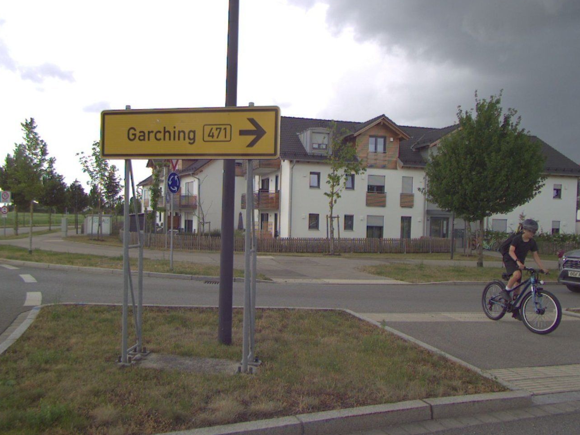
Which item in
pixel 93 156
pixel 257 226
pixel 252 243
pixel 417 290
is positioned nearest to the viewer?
pixel 93 156

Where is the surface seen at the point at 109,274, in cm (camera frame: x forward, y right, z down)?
(1069, -454, 137)

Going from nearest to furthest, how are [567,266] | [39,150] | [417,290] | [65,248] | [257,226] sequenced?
1. [417,290]
2. [567,266]
3. [39,150]
4. [65,248]
5. [257,226]

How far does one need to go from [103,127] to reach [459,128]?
1814cm

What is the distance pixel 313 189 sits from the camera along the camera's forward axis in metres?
32.3

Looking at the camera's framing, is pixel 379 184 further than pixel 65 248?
Yes

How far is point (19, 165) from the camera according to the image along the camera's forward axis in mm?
16927

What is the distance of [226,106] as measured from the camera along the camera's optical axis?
403 centimetres

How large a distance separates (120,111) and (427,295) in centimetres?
789

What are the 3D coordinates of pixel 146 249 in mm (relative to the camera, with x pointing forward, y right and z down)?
(19979, -6662, 1453)

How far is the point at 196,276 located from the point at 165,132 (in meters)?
7.82

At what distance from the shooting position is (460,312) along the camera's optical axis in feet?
25.7

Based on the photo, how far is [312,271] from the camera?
45.5 ft

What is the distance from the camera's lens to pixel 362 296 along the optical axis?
9.36 meters

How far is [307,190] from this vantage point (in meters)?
32.2

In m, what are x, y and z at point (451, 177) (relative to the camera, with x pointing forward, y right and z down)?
(18.80, 6.46, -1.54)

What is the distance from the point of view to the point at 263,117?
13.0 ft

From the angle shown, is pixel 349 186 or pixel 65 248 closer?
pixel 65 248

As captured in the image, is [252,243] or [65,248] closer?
[65,248]

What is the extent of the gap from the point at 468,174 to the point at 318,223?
15187 mm

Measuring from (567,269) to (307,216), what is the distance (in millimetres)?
21674

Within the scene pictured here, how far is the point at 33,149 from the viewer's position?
16.8m

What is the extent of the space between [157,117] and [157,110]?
0.22ft
